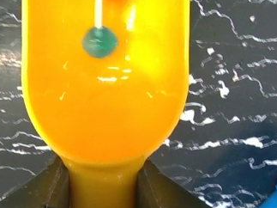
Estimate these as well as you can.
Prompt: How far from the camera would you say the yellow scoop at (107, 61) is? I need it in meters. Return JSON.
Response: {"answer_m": 0.119}

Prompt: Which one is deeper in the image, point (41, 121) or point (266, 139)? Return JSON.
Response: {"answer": "point (266, 139)"}

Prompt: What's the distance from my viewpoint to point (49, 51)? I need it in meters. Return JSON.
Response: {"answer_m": 0.115}

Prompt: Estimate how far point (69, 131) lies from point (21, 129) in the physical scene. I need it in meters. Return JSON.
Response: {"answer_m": 0.261}

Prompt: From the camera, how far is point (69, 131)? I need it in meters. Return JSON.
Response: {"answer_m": 0.111}

